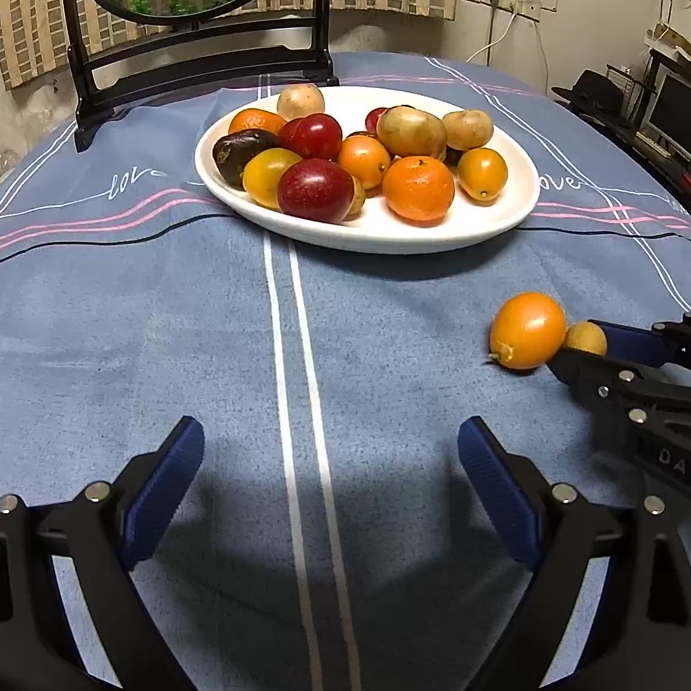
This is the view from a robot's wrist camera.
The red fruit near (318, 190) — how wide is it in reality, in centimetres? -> 3.8 cm
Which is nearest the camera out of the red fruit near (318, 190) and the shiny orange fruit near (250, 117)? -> the red fruit
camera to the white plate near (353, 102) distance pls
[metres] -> 0.310 m
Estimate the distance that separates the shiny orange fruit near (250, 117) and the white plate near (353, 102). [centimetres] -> 13.4 cm
